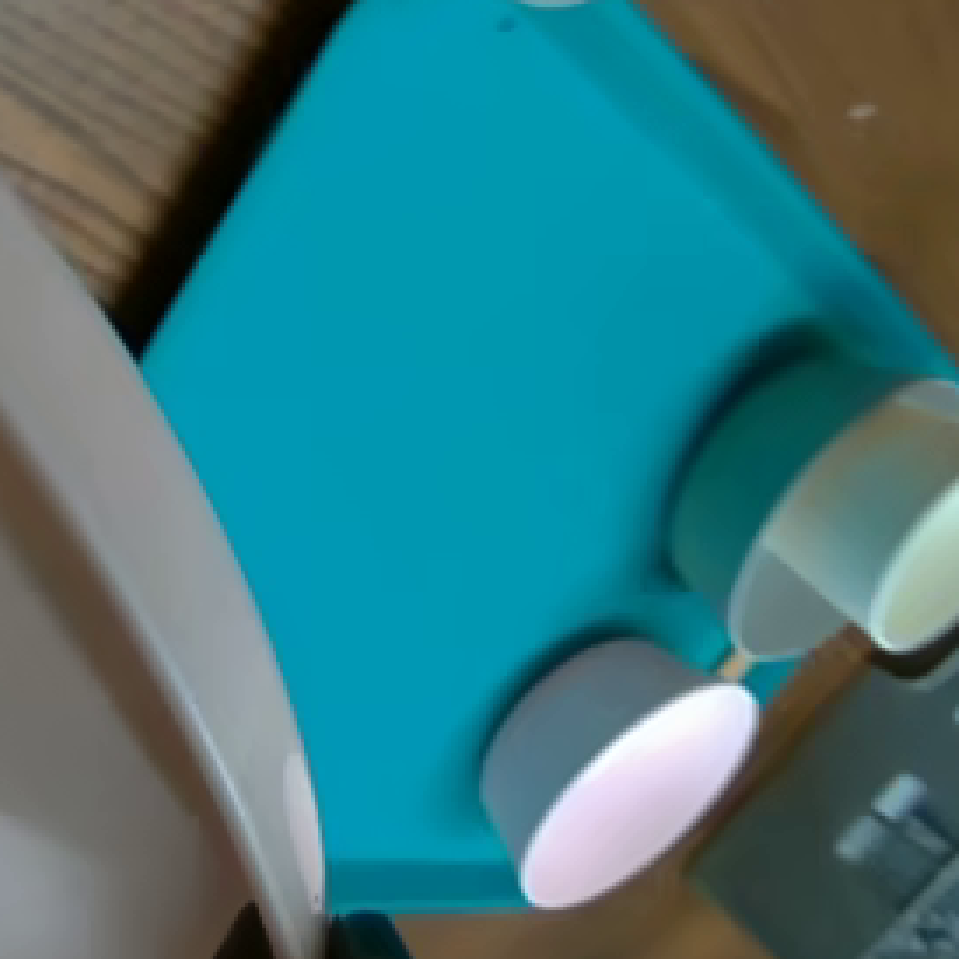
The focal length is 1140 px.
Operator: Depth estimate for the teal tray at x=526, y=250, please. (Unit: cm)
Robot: Approx. 31.5 cm
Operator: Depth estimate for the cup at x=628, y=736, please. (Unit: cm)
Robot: Approx. 42.1 cm
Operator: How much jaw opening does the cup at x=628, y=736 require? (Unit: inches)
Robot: Approx. 3.9 in
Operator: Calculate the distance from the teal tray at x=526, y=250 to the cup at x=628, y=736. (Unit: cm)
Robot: Approx. 19.4 cm
